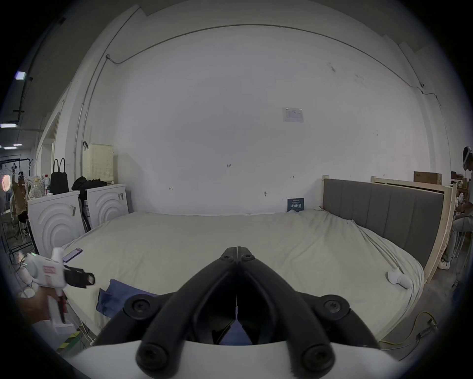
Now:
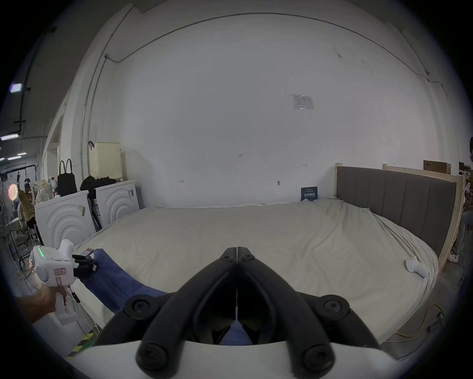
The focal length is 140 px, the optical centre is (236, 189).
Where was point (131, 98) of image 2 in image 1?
[127, 101]
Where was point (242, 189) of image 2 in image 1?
[229, 198]
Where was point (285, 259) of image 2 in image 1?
hidden
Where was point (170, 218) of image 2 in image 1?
[157, 224]
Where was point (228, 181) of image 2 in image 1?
[216, 190]
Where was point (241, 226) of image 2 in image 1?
[225, 234]
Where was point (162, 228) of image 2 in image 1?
[149, 233]
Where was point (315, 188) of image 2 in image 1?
[302, 199]
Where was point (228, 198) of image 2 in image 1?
[216, 206]
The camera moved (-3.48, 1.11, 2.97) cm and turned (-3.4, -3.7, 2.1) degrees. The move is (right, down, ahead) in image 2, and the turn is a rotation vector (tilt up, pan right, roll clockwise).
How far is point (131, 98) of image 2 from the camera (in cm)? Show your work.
Same point in image 1: (127, 101)
Lens distortion: too large to triangulate
Depth: about 132.5 cm
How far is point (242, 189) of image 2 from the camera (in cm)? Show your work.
Same point in image 1: (229, 198)
Lens distortion: small
Corrected for the turn = (229, 198) rotated by (3.4, 3.7, -2.1) degrees = (238, 190)
Parallax in x = 238 - 242 = -4 px, too small to triangulate
Depth: about 134.7 cm
